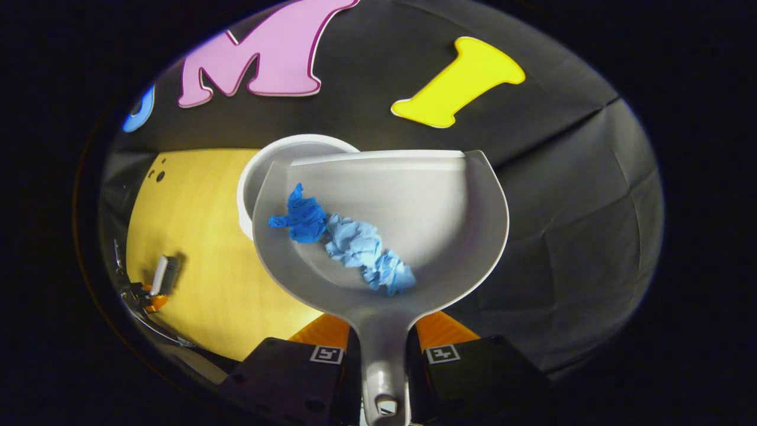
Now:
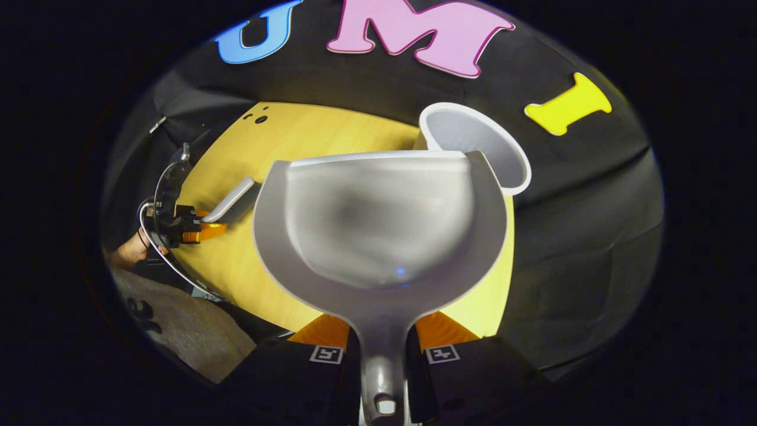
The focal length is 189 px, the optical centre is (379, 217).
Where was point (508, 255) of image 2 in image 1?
hidden
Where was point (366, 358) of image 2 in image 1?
on the gripper
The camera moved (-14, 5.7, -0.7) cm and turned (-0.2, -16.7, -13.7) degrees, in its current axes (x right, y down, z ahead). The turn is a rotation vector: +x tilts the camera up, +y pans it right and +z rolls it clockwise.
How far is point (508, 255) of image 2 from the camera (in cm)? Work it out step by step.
Same point in image 1: hidden, so can't triangulate
Estimated depth ≈ 34.8 cm
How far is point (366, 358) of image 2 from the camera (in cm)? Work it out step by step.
Same point in image 1: it moves with the camera, so can't triangulate
Estimated depth ≈ 7.3 cm
